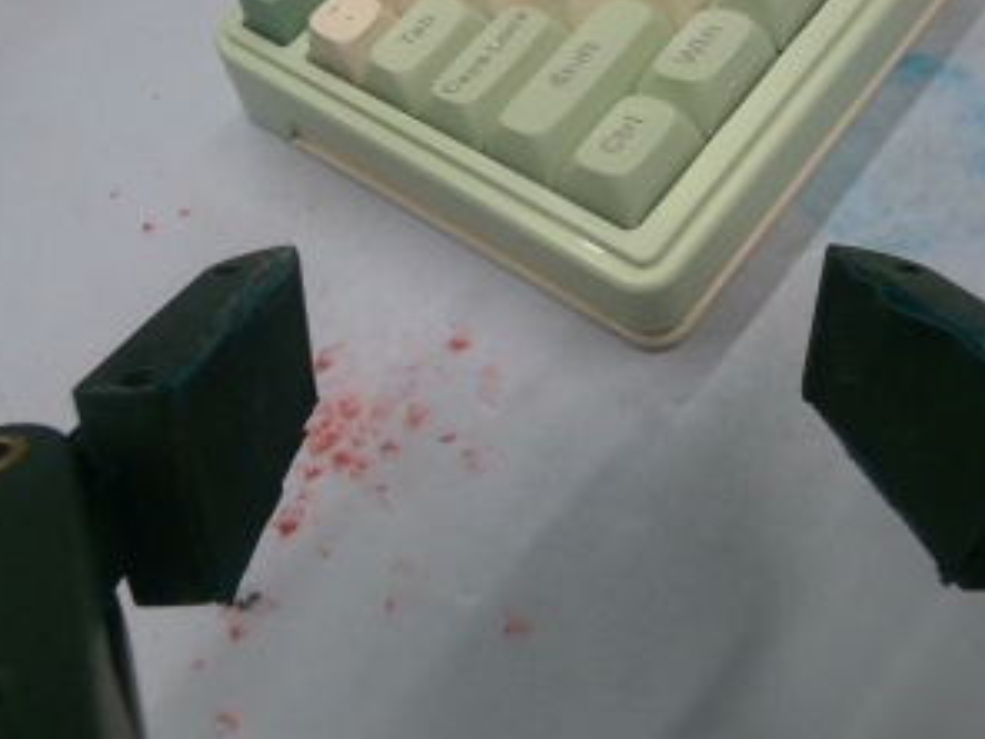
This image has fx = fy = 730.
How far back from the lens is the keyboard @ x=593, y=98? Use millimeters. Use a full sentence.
The z-distance from the camera to the keyboard @ x=593, y=98 is 134 millimeters.
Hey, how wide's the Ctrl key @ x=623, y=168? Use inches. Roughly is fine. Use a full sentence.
Edge to edge, the Ctrl key @ x=623, y=168 spans 1 inch.
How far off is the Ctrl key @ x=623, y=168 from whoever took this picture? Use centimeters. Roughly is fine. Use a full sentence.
The distance from the camera to the Ctrl key @ x=623, y=168 is 12 centimeters.
